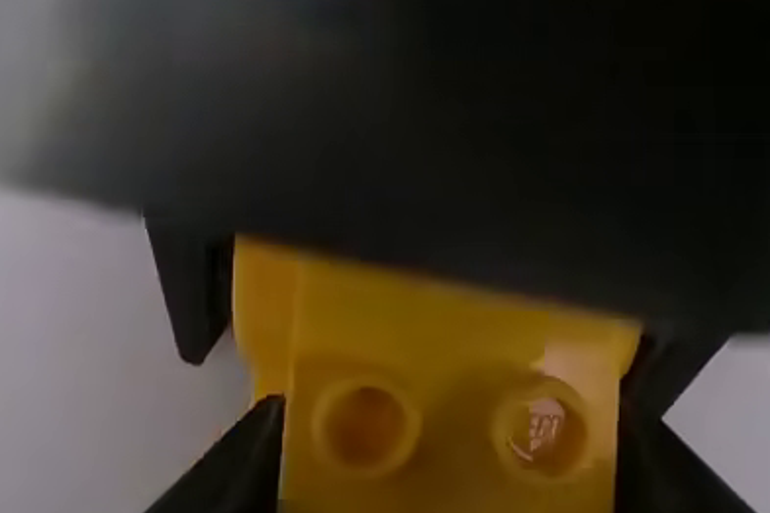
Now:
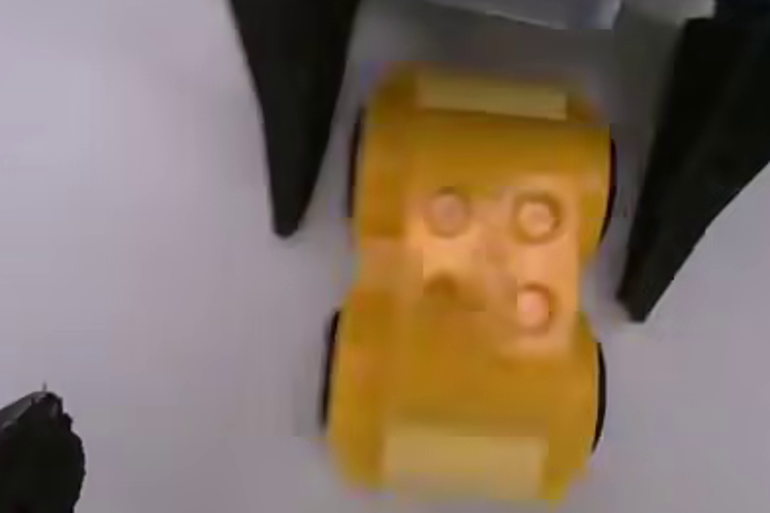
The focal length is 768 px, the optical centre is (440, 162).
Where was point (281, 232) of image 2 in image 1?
moved
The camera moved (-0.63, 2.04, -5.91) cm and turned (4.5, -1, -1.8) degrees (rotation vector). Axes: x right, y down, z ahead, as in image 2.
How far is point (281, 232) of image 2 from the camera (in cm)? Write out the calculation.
Same point in image 1: it moved, so can't triangulate
Estimated depth ≈ 17.9 cm
